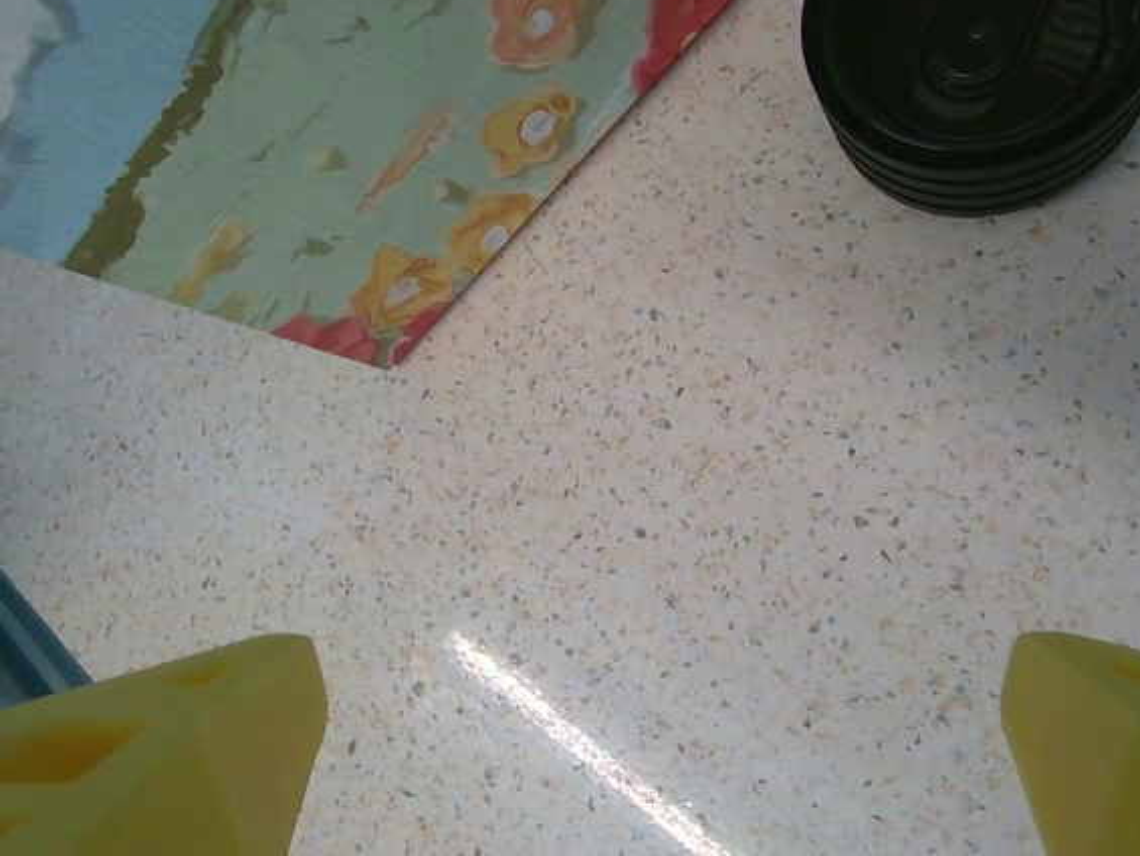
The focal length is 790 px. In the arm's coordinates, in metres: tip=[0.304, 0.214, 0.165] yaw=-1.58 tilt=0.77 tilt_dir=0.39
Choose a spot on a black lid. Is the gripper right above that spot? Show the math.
Black lid: pixel (989, 27)
Going straight down, the gripper lands at: (843, 613)
Offset right in the picture: about 0.054 m
Offset up in the picture: about 0.152 m
Picture right, in the arm's axes = (cos(yaw), sin(yaw)) = (cos(-1.58), sin(-1.58)) = (-0.009, -1.000)
Picture up, in the arm's axes = (-sin(yaw), cos(yaw)) = (1.000, -0.009)
Move = offset right * picture right + offset up * picture up = 0.054 * (-0.009, -1.000) + 0.152 * (1.000, -0.009) = (0.152, -0.055) m
New position = tip + move = (0.304, 0.214) + (0.152, -0.055) = (0.456, 0.159) m
Length of the move = sqrt(0.152^2 + (-0.055)^2) = 0.162 m
Lined up (within 0.02 m)? 0.162 >= 0.02, so no
